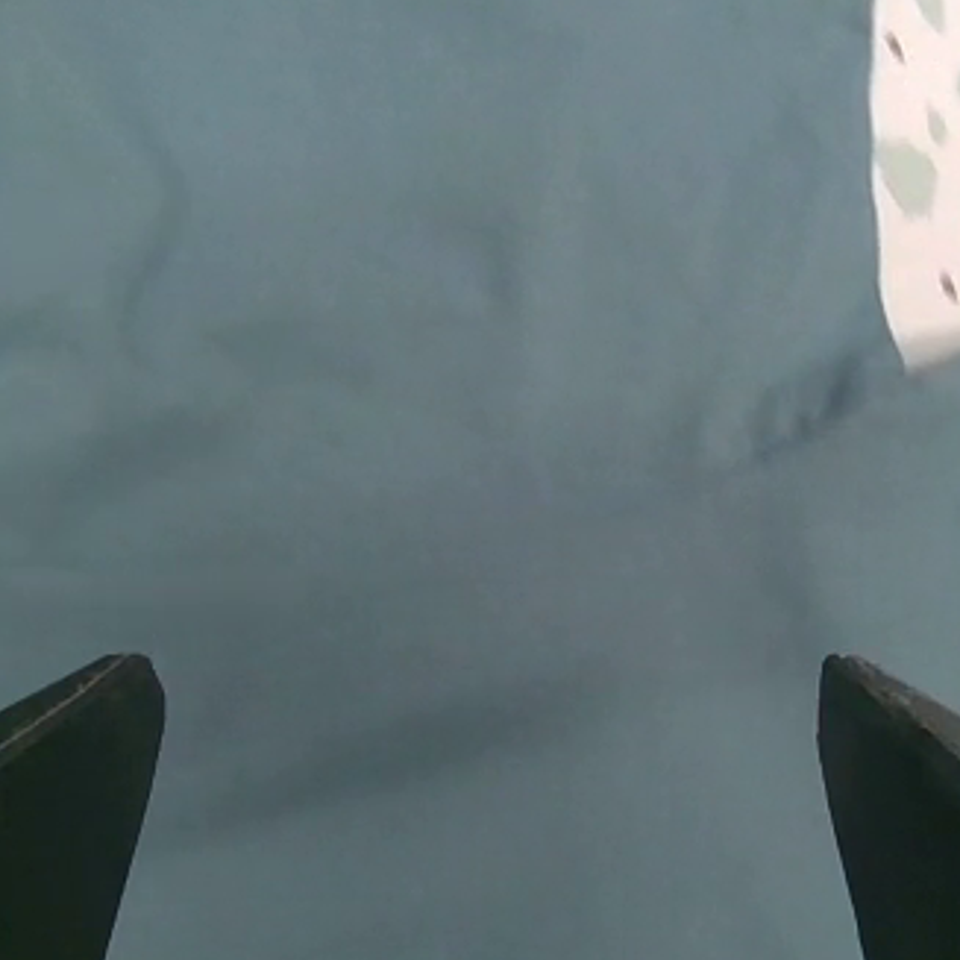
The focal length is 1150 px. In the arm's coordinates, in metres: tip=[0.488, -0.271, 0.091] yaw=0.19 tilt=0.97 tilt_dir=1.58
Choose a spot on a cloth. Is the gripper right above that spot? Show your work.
Cloth: pixel (409, 365)
Where the gripper would land: (399, 656)
Gap right in the picture ≈ 0.001 m
Gap up in the picture ≈ 0.057 m
Picture right, in the arm's axes = (cos(yaw), sin(yaw)) = (cos(0.19), sin(0.19)) = (0.982, 0.189)
Picture up, in the arm's axes = (-sin(yaw), cos(yaw)) = (-0.189, 0.982)
Move = gap right · picture right + gap up · picture up = 0.001 · (0.982, 0.189) + 0.057 · (-0.189, 0.982) = (-0.010, 0.056) m
Target = tip + move = (0.488, -0.271) + (-0.010, 0.056) = (0.478, -0.215) m
Length of the move = √((-0.010)² + 0.056²) = 0.057 m
Lined up (within 0.02 m)? 0.057 ≥ 0.02, so no
